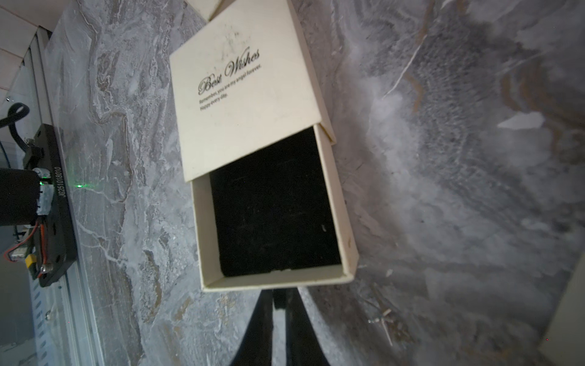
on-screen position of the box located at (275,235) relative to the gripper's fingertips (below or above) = Above
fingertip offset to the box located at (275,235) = Left 4 millimetres, up 15 millimetres and forward 23 millimetres
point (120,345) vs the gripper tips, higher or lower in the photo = Lower
